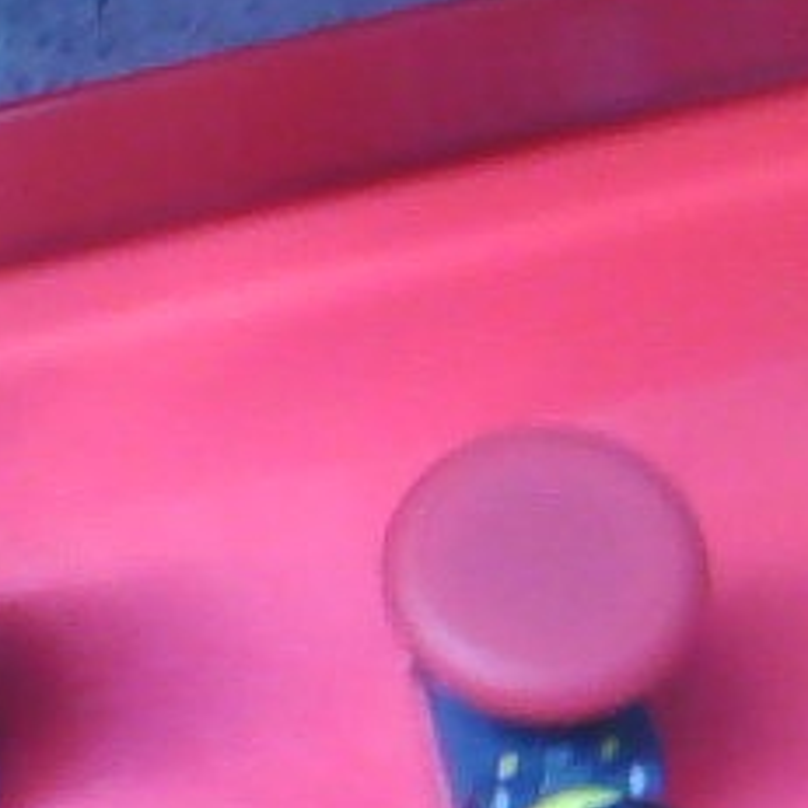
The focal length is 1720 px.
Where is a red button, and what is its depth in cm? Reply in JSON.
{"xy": [543, 550], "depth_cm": 20.7}
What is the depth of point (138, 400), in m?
0.315
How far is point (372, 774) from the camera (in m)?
0.276
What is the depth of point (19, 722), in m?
0.289
